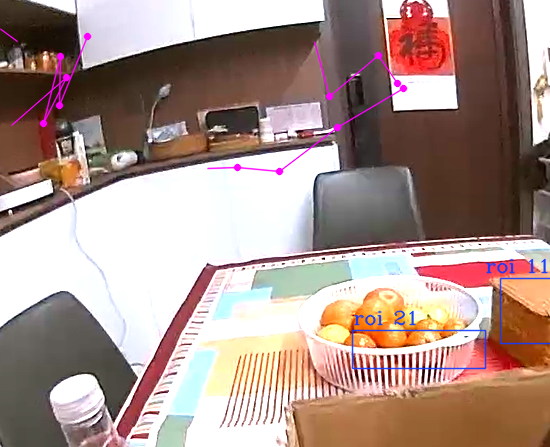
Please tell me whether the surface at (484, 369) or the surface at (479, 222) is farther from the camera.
The surface at (479, 222).
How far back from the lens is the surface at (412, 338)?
About 58.7cm.
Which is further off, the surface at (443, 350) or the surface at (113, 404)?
The surface at (113, 404).
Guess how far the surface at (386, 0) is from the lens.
About 233.0cm.
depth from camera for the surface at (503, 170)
About 246.3cm.
